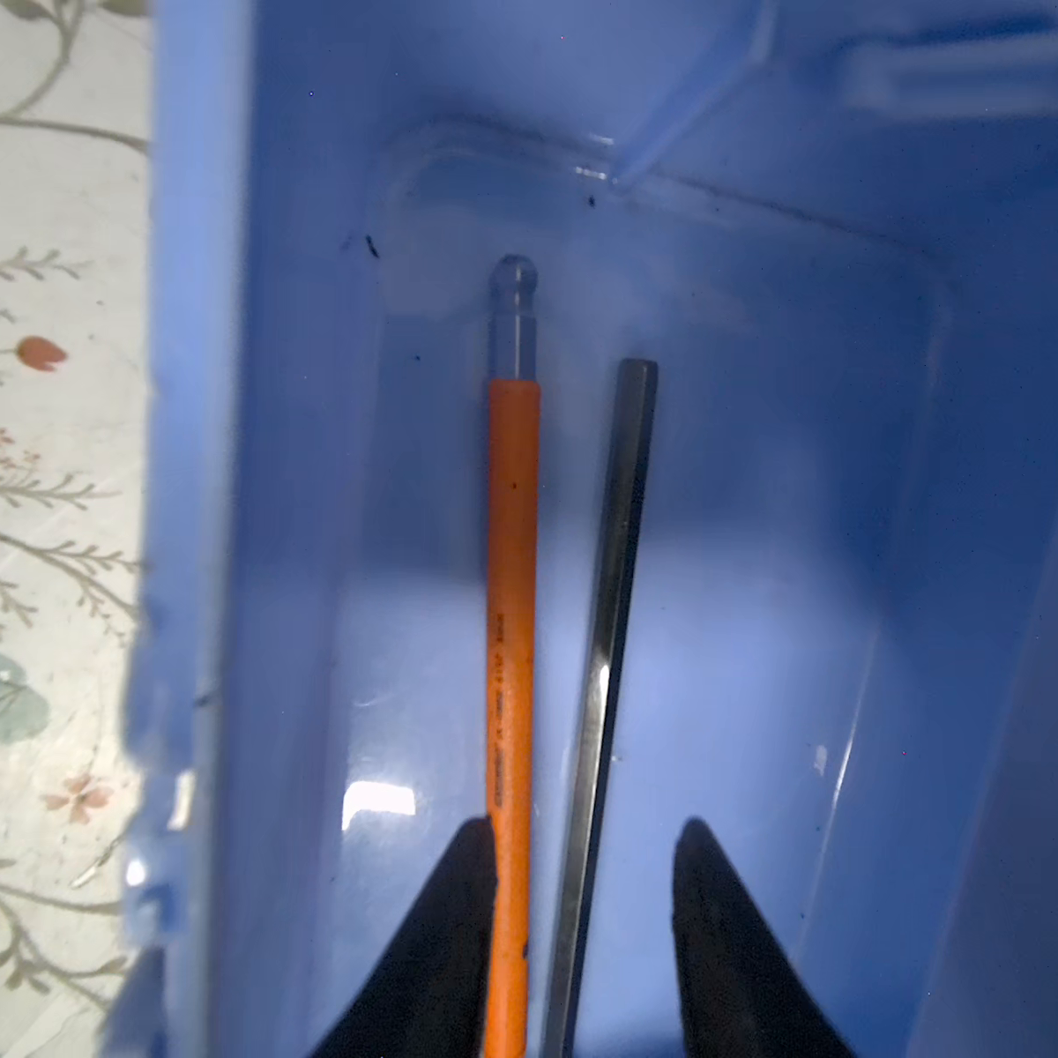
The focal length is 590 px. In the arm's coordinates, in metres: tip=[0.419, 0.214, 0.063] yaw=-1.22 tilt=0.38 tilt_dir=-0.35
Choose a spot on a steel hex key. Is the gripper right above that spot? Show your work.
Steel hex key: at (610, 642)
Where the gripper would land: (535, 719)
Gap right in the image ≈ 0.019 m
Gap up in the image ≈ 0.014 m
Image right, in the arm's axes = (cos(yaw), sin(yaw)) = (cos(-1.22), sin(-1.22)) = (0.344, -0.939)
Image up, in the arm's axes = (-sin(yaw), cos(yaw)) = (0.939, 0.344)
Move = gap right × image right + gap up × image up = 0.019 × (0.344, -0.939) + 0.014 × (0.939, 0.344) = (0.020, -0.013) m
New position = tip + move = (0.419, 0.214) + (0.020, -0.013) = (0.439, 0.201) m
Distance to move = √(0.020² + (-0.013)²) = 0.024 m
Lined up (within 0.02 m)? 0.024 ≥ 0.02, so no
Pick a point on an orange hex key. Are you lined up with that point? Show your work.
Orange hex key: at (513, 596)
Where the gripper would land: (535, 719)
Gap right in the image ≈ -0.005 m
Gap up in the image ≈ 0.028 m
Image right, in the arm's axes = (cos(yaw), sin(yaw)) = (cos(-1.22), sin(-1.22)) = (0.344, -0.939)
Image up, in the arm's axes = (-sin(yaw), cos(yaw)) = (0.939, 0.344)
Move = gap right × image right + gap up × image up = -0.005 × (0.344, -0.939) + 0.028 × (0.939, 0.344) = (0.025, 0.014) m
New position = tip + move = (0.419, 0.214) + (0.025, 0.014) = (0.444, 0.228) m
Distance to move = √(0.025² + 0.014²) = 0.029 m
Lined up (within 0.02 m)? 0.029 ≥ 0.02, so no
